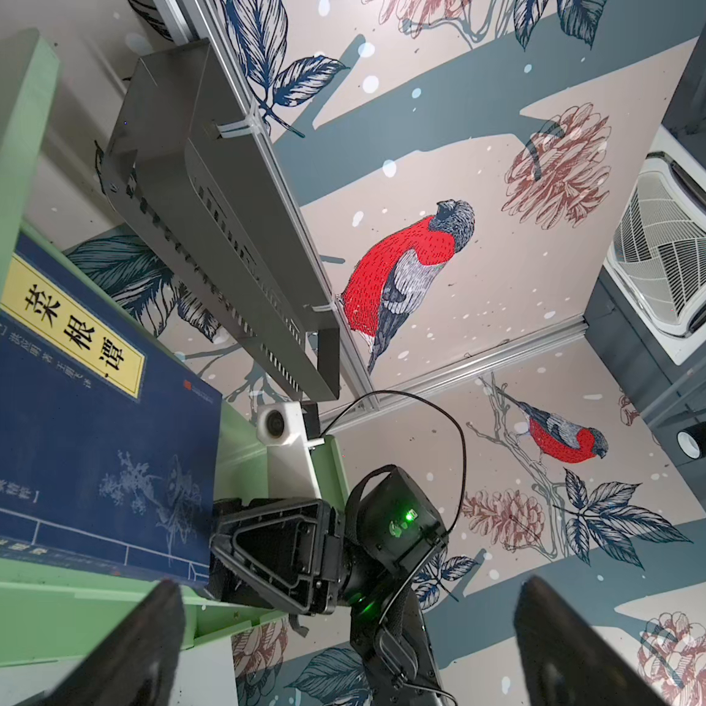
Input: Suppose you drive the end effector forward by 2 inches. Would you still come up short of the navy book seen at (62, 470)?
1) Yes
2) No
Output: 1
Input: For a straight-on approach to the yellow label seen at (33, 299), what lateral and vertical repositioning does the gripper need first?
1) left by 6.1 inches / up by 0.8 inches
2) right by 6.1 inches / up by 0.8 inches
3) right by 6.1 inches / down by 0.8 inches
4) left by 6.1 inches / down by 0.8 inches
Output: 1
Input: how much further forward from the fingertips to the yellow label seen at (33, 299)
1) 9.0 inches
2) 15.6 inches
3) 27.1 inches
4) 5.2 inches
Output: 4
Input: State the lateral offset of the navy book seen at (62, 470) with respect to the gripper tips.
1) left by 5.3 inches
2) right by 5.3 inches
Output: 1
